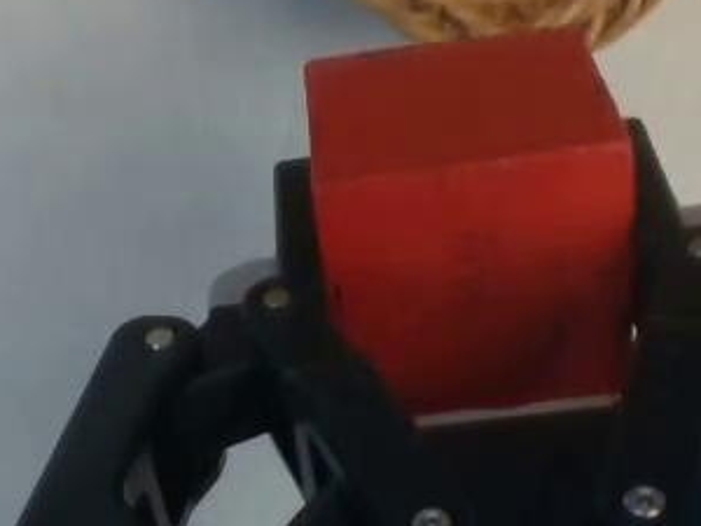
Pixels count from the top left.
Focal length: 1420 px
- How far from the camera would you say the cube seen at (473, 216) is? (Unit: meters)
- around 0.184 meters
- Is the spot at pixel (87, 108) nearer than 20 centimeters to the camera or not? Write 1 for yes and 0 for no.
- 0
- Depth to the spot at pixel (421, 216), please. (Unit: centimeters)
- around 18.4 centimeters
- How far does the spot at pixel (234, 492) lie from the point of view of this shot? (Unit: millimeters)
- around 465 millimeters
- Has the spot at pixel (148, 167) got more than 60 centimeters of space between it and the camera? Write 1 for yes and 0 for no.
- 0
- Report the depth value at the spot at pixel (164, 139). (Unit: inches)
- around 16.0 inches
